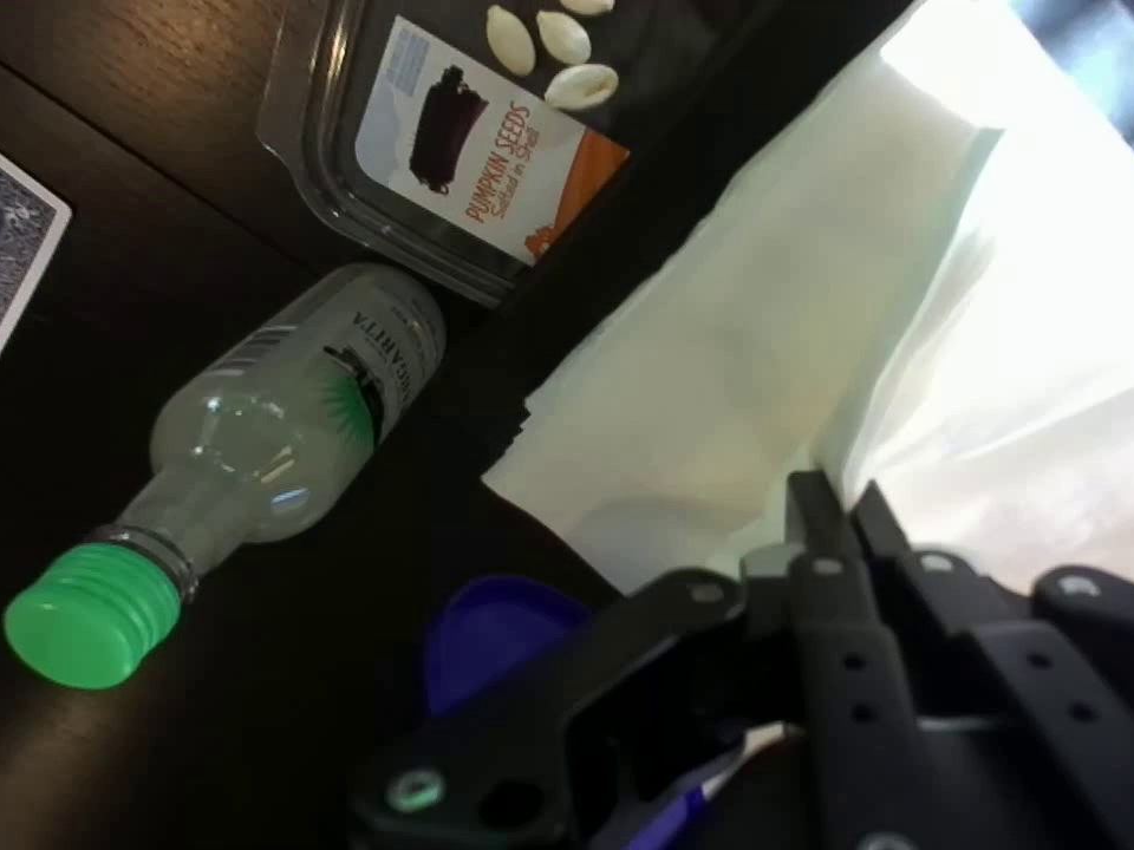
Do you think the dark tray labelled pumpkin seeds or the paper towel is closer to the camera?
The paper towel.
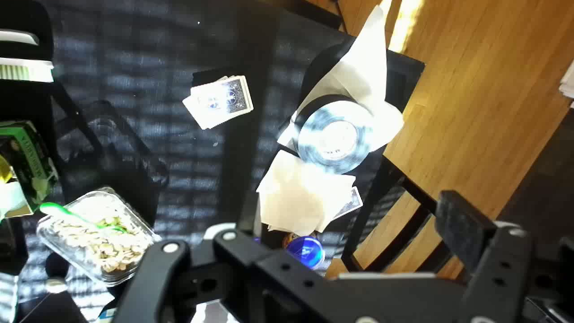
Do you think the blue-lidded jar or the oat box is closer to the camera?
The oat box.
